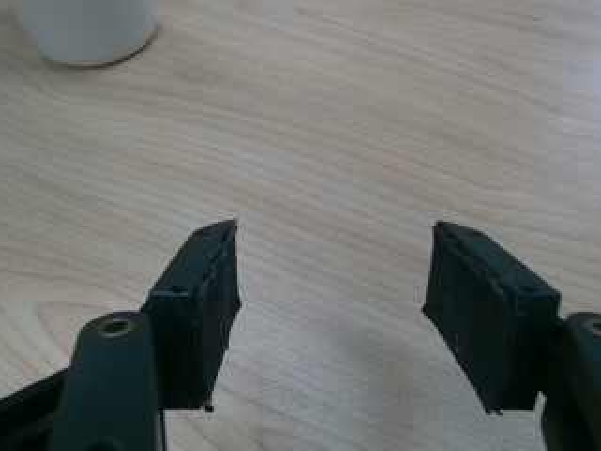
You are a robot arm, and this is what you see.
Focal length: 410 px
Input: Depth of point (220, 421) from the viewer?
Output: 12.2 cm
Input: please estimate depth for point (545, 126)
Output: 19.6 cm
Input: Find the difference in distance from the camera, point (335, 136) versus point (130, 320).
Output: 12.4 cm
